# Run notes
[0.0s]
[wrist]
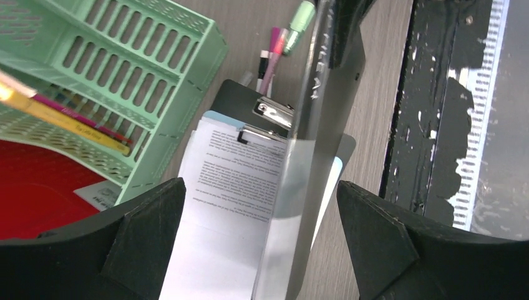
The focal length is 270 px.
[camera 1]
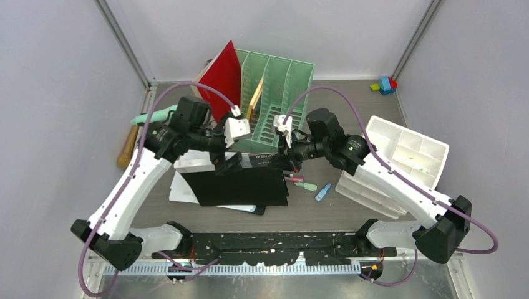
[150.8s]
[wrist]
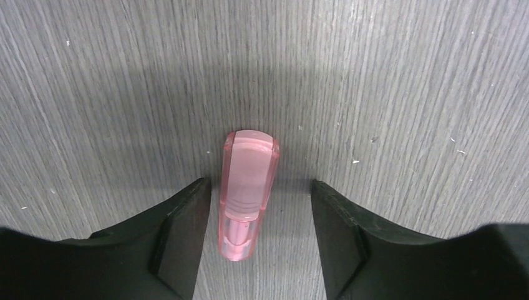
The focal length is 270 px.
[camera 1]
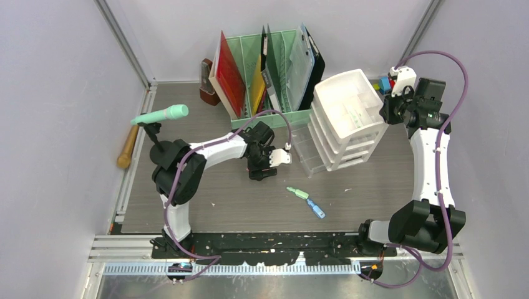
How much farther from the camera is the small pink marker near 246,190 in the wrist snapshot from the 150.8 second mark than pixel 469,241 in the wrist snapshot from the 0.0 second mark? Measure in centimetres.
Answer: 7.5 cm
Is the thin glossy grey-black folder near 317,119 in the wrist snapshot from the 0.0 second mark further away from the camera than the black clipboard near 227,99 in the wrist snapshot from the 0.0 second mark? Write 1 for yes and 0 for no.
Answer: 0
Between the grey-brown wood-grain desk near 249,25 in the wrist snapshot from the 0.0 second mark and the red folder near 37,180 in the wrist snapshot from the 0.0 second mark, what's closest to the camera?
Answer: the red folder
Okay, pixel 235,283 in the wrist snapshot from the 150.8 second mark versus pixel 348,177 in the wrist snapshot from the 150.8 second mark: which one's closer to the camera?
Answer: pixel 348,177 in the wrist snapshot from the 150.8 second mark
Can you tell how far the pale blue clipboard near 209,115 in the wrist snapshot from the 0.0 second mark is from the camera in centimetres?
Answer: 40.1 cm
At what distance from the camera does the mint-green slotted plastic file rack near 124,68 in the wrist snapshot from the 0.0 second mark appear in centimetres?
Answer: 44.5 cm
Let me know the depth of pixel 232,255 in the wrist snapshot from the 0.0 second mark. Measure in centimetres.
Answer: 39.5 cm
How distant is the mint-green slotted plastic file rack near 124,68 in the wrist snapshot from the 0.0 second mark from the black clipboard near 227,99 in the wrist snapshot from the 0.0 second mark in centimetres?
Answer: 19.2 cm
